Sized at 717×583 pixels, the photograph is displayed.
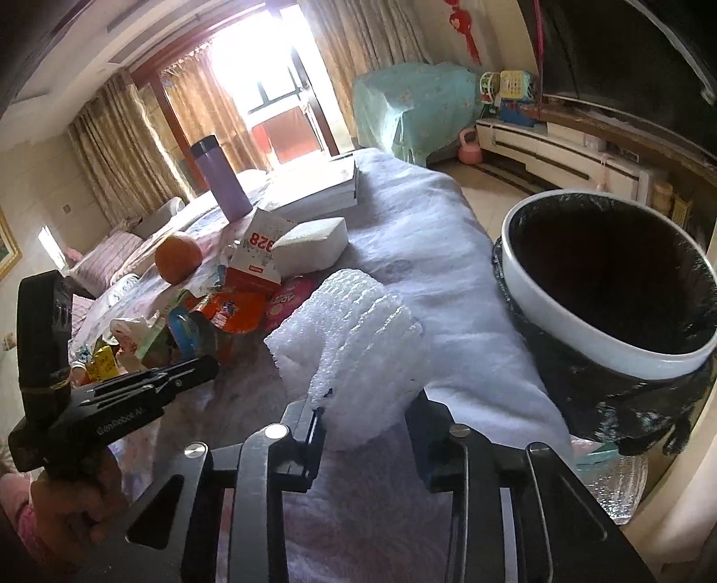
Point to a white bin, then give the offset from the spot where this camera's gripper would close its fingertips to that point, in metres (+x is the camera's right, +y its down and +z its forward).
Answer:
(583, 332), offset (0.101, -0.025, -0.030)

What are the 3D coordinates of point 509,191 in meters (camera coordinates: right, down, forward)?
(0.770, -0.614, 1.227)

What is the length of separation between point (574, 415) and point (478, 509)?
96 millimetres

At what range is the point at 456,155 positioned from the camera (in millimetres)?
1613

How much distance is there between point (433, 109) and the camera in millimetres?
1369

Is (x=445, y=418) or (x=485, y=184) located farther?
(x=485, y=184)

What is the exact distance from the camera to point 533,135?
0.974 m

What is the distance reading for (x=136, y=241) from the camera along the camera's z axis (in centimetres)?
182.9

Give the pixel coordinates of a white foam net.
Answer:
(354,332)

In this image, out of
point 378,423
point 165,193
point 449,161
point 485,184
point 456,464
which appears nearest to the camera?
point 456,464

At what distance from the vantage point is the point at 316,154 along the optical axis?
3244 mm

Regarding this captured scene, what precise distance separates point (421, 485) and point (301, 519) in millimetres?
63

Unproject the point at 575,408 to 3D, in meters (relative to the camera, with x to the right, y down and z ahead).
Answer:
(0.105, 0.050, 0.101)

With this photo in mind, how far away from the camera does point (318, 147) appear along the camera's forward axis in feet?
10.881

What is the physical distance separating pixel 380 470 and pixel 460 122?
6.288ft

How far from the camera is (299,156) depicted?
336.1 cm

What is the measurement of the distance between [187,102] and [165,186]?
1698 mm

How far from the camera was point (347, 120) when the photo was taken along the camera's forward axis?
2.091 meters

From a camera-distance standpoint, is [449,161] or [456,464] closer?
[456,464]
